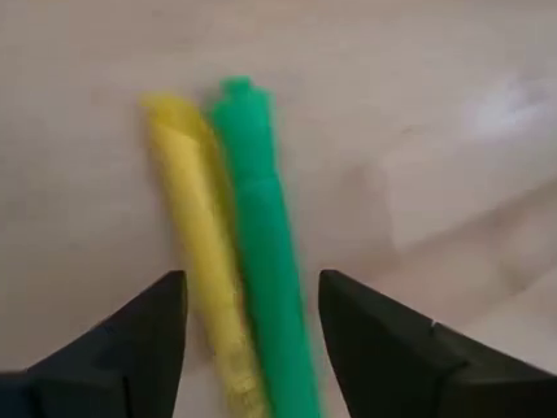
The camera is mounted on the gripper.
How much do the fingers need to go left or right to get in line with the green marker located at (x=269, y=262)?
right 0.5cm
Could you estimate how far the green marker located at (x=269, y=262) is from the camera?
12.6cm
Horizontal and vertical move so the jaws point at the yellow marker located at (x=204, y=262)?
left 1.4cm / up 0.2cm
